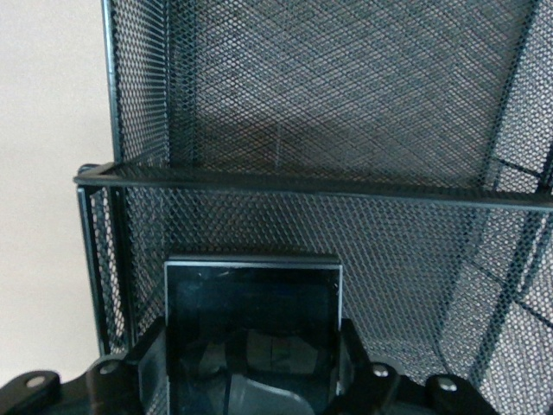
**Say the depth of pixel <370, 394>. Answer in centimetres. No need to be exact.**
10 cm

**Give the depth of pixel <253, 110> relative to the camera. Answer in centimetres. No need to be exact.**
25 cm

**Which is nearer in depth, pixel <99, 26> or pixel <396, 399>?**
pixel <396, 399>

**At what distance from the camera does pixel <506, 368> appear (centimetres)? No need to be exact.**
23 cm

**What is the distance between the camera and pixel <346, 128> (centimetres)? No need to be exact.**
26 cm

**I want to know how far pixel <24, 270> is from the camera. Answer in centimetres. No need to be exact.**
29 cm

